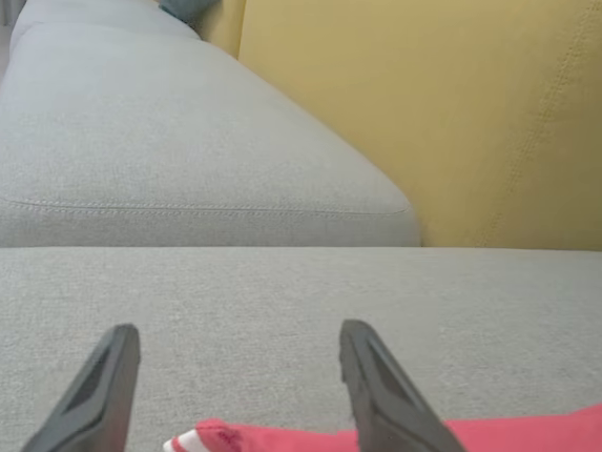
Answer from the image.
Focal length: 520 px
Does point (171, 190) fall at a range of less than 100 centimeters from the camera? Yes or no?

Yes

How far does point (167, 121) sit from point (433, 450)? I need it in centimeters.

66.0 centimeters

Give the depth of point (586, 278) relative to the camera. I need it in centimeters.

50.1 centimeters

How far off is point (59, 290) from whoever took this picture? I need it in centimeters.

30.4 centimeters

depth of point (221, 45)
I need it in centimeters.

166.8 centimeters

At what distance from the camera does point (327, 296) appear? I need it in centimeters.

35.6 centimeters

